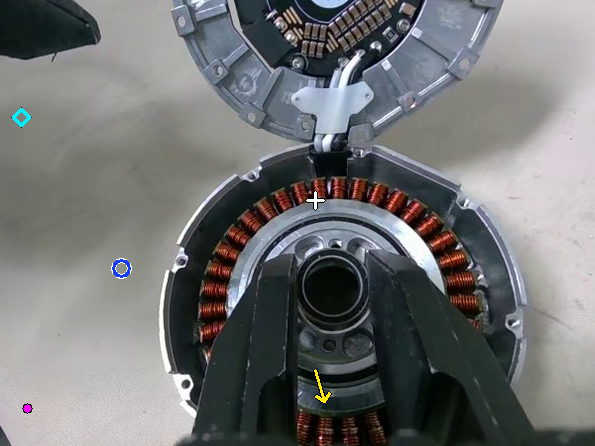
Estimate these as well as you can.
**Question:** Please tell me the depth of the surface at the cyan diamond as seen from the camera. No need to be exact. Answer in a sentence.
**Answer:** The distance from the camera to the surface at the cyan diamond is 8 inches.

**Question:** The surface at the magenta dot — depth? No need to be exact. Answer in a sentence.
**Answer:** The camera is separated from the surface at the magenta dot by 6 inches.

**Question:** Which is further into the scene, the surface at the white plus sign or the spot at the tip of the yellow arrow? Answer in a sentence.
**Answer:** Between the surface at the white plus sign and the spot at the tip of the yellow arrow, the greater distance from the camera belongs to the surface at the white plus sign.

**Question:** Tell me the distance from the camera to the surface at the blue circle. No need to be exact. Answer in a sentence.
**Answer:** Looking through the camera, the surface at the blue circle is about 6 inches away.

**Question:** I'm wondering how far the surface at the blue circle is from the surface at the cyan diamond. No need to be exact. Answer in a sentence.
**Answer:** The distance separating the surface at the cyan diamond and the surface at the blue circle is roughly 5 inches.

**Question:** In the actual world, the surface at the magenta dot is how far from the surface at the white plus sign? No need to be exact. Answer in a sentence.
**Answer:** The real-world distance between the surface at the magenta dot and the surface at the white plus sign is approximately 5 inches.

